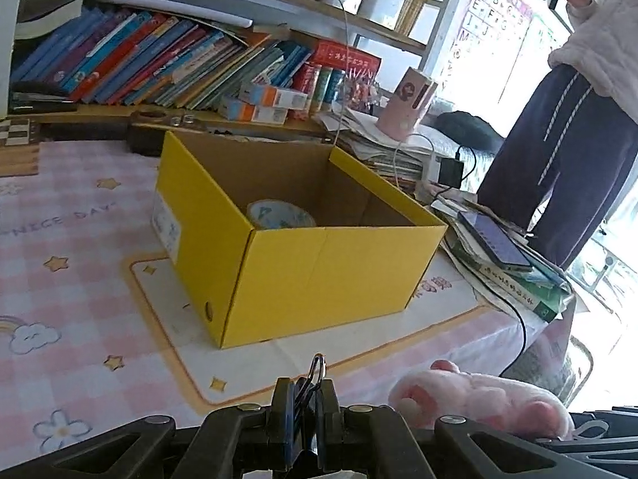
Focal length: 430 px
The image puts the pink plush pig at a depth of 18 cm.
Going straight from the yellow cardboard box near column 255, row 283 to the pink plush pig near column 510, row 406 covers 20 cm.
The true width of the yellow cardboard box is 29 cm.
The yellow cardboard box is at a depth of 32 cm.
